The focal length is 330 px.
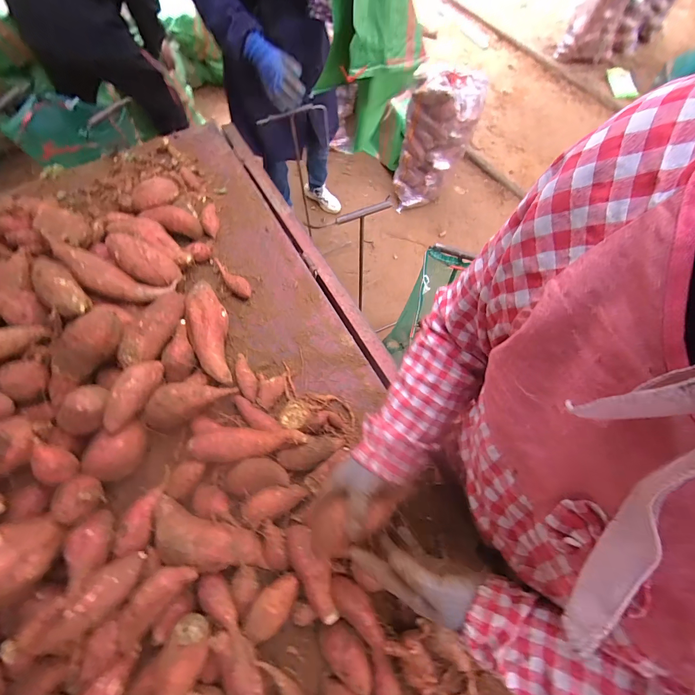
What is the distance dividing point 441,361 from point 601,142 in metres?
0.265

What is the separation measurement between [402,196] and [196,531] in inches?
72.99

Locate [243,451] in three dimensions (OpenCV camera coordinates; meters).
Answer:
(-0.189, 0.188, 0.596)

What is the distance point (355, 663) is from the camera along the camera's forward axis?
479 millimetres

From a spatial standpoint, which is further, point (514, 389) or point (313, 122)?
point (313, 122)

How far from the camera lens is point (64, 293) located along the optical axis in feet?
1.955

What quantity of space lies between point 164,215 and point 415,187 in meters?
1.428

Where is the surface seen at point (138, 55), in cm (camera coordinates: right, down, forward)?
(-87.4, -122.0, 137.7)

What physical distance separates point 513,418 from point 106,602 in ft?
2.012

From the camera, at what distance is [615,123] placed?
0.186 meters

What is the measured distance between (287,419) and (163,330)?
304 millimetres

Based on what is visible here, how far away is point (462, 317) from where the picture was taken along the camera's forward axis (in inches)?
14.59

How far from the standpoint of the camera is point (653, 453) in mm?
173

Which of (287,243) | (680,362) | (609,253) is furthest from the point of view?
(287,243)

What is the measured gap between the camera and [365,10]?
80.9cm

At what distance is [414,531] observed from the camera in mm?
585

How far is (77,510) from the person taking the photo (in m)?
0.485

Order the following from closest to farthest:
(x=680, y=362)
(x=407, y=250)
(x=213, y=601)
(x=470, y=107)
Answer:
(x=680, y=362)
(x=213, y=601)
(x=470, y=107)
(x=407, y=250)

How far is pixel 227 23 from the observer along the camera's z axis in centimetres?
89.3

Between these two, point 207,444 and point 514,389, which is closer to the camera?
point 514,389

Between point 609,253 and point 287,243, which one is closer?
point 609,253

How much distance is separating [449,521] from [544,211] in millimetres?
559

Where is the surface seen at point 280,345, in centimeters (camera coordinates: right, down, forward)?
(-15.0, -0.5, 73.7)
